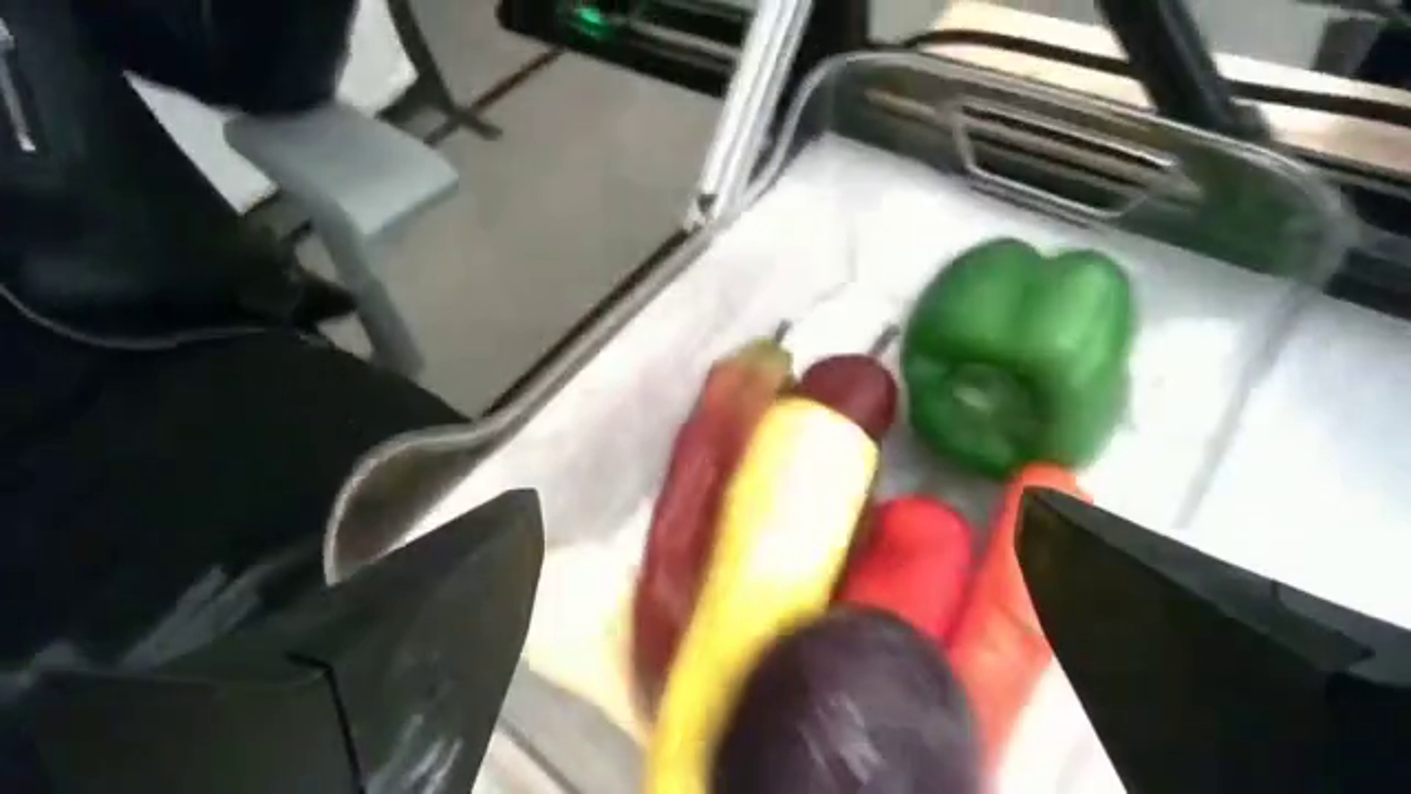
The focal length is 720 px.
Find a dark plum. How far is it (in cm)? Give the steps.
Pixel: (849, 704)
Endpoints: (741, 700), (966, 700)
Apparent span = 966 - 741 = 225 px
Actual span ≈ 4.6 cm
Depth = focal length · actual span / apparent span = 720 · 4.6 / 225 = 14.7 cm
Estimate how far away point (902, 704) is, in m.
0.140
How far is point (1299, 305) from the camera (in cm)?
29.6
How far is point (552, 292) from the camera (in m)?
1.341
